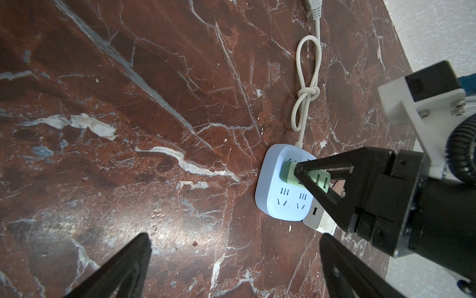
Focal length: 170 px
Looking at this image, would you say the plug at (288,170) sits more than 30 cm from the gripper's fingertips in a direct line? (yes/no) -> no
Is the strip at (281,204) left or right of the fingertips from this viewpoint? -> right
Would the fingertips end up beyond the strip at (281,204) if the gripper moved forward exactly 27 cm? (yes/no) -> yes
